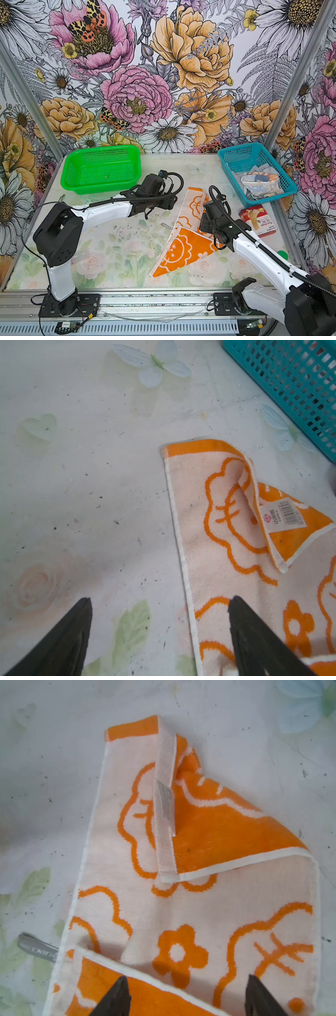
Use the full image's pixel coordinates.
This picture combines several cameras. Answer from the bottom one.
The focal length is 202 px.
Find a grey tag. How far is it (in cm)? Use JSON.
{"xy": [35, 945], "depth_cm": 21.5}
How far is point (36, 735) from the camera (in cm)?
26.1
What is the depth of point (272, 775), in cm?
19.6
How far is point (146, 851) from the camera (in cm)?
20.9
